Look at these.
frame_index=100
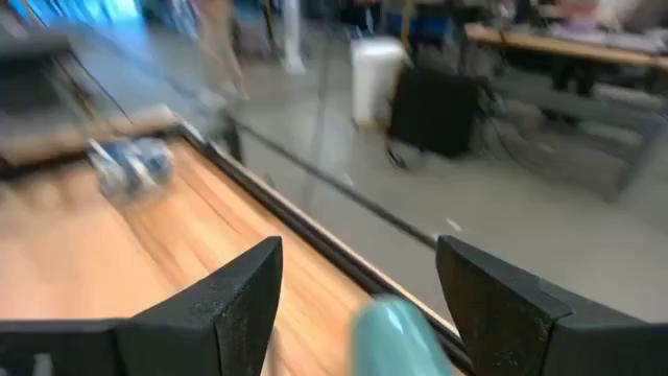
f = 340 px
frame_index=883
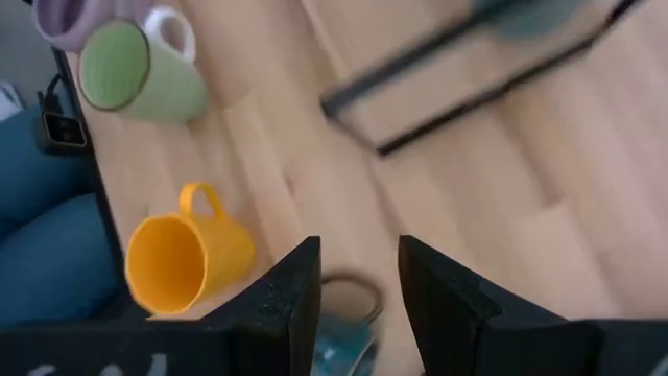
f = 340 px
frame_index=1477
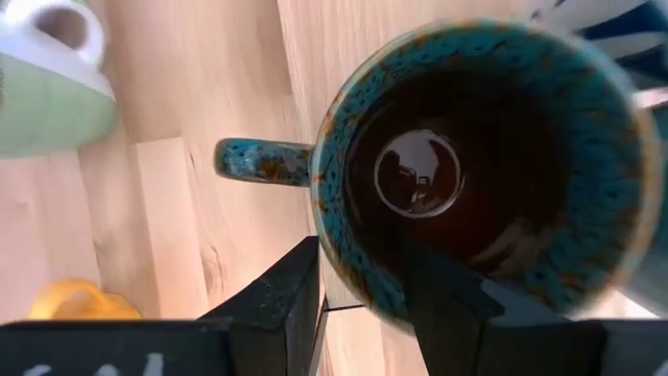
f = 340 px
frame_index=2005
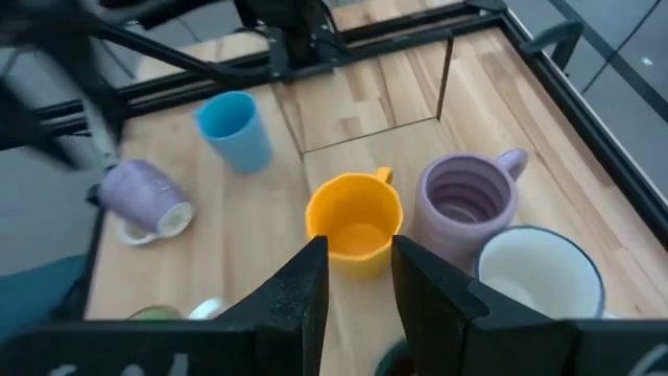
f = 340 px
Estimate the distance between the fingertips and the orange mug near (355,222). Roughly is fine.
About 29 centimeters
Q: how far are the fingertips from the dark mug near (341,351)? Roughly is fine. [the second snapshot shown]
About 19 centimeters
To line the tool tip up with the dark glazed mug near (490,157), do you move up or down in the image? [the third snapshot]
Up
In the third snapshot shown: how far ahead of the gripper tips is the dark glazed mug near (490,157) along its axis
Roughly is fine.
About 6 centimeters
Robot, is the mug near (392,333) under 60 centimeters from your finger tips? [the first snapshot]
Yes
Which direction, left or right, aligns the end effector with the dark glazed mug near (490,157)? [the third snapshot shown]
Right
